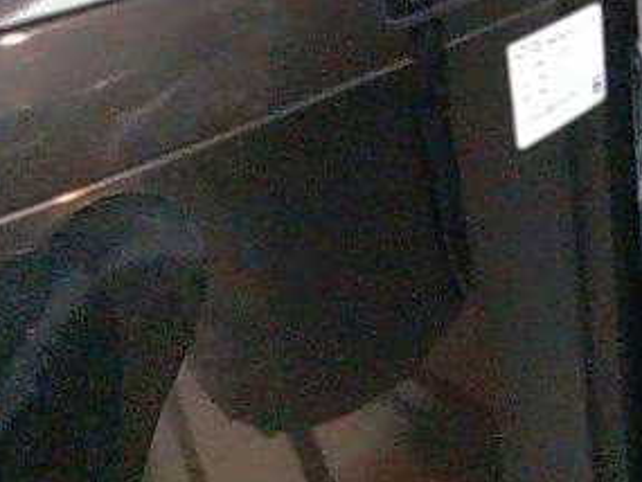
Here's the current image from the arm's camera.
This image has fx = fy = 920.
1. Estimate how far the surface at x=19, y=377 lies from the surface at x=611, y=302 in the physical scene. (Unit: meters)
0.452 m
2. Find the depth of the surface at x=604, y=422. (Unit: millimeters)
523 mm
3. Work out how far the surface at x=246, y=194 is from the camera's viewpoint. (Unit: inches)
12.8 in
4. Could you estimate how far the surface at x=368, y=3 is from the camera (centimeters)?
32.3 cm
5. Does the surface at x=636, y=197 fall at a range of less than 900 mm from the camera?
Yes
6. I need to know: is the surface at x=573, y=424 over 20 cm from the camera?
Yes
